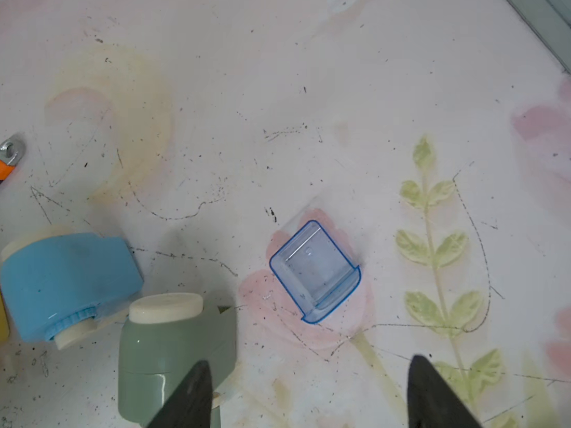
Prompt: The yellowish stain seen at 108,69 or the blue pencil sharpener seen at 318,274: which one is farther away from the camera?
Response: The yellowish stain.

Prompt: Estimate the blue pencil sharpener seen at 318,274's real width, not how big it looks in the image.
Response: 6.3 cm.

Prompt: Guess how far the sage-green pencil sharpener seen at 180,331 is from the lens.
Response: 22.7 cm.

